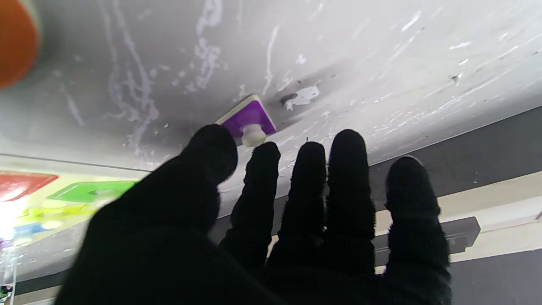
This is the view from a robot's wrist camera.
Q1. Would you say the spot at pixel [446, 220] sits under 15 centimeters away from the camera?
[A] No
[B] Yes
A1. A

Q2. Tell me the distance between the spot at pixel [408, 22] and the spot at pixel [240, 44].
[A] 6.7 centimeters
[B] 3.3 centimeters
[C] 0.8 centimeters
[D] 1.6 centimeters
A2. A

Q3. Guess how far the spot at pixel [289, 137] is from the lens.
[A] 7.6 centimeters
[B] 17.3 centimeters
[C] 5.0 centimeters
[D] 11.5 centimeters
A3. B

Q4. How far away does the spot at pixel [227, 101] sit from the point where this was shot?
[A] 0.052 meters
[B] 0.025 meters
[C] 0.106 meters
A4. C

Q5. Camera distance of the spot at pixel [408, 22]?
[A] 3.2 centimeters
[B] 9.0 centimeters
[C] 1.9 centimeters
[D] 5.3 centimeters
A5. B

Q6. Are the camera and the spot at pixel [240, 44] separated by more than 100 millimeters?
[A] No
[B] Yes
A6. A

